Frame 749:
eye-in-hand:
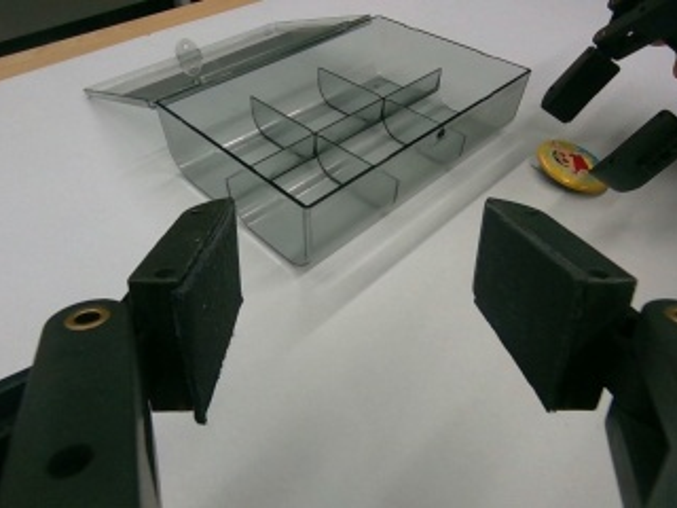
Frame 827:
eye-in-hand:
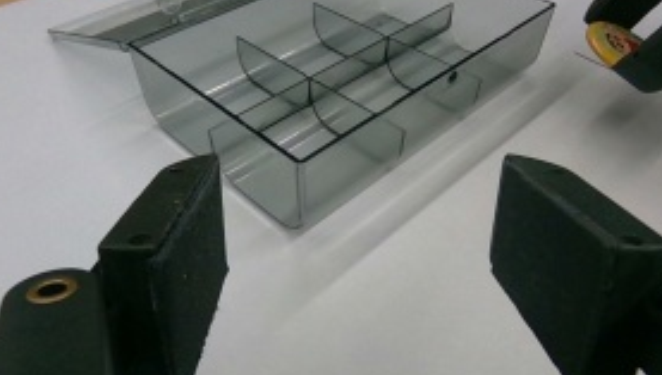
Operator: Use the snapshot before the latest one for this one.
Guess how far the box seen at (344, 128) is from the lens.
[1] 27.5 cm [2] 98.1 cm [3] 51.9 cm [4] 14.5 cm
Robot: 1
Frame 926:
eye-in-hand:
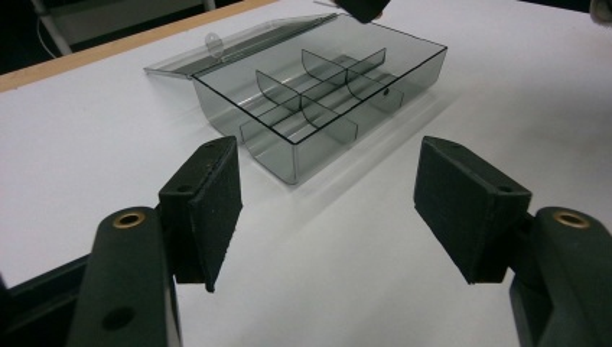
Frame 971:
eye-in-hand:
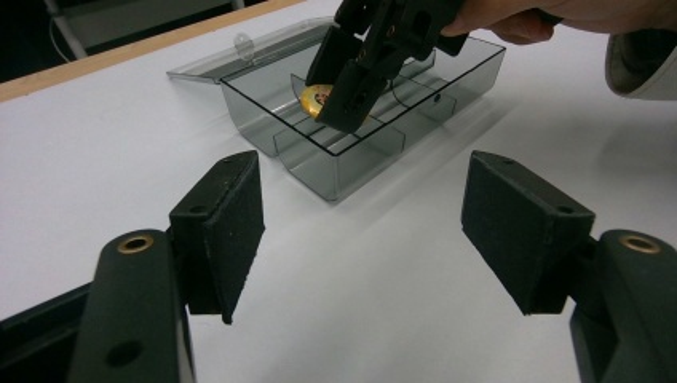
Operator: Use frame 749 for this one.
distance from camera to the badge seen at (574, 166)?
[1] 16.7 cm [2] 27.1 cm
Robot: 2
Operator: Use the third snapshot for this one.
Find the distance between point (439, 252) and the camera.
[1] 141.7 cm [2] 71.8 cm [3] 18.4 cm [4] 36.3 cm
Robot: 3
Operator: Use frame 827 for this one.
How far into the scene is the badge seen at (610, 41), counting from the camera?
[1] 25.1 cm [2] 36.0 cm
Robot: 1
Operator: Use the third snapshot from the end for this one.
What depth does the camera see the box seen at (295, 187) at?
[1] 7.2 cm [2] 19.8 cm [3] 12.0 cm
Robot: 2
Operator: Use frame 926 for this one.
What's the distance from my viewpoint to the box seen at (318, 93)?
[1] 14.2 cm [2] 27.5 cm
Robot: 2
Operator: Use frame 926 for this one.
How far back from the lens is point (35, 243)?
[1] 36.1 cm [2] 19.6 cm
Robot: 2
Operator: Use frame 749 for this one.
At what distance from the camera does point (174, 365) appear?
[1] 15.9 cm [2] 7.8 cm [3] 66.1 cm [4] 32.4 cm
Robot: 2
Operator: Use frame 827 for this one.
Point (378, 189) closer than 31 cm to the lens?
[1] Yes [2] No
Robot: 1
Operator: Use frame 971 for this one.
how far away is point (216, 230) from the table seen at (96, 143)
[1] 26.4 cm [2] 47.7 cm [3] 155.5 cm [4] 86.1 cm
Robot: 1
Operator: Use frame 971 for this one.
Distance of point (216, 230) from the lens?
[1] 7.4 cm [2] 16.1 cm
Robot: 1
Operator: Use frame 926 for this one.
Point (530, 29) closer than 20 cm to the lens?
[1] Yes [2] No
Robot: 2
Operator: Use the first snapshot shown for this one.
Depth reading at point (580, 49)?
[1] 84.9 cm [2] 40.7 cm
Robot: 2
